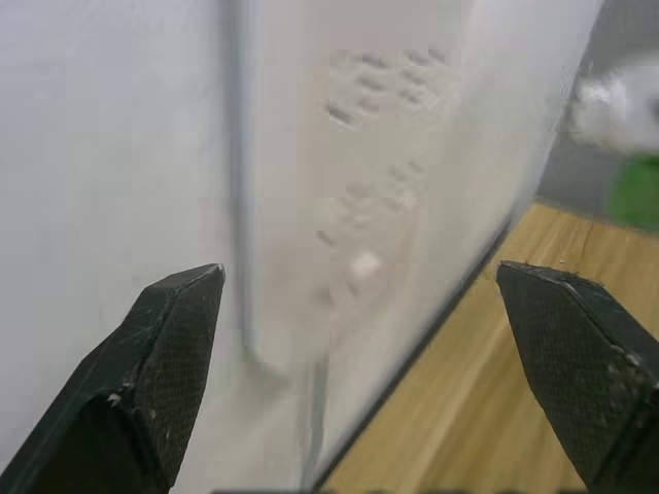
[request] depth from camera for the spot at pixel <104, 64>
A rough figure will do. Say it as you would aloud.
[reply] eighty-two millimetres
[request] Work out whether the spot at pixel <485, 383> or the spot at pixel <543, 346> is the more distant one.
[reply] the spot at pixel <485, 383>
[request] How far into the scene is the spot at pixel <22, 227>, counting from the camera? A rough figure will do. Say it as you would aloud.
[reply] eighty millimetres
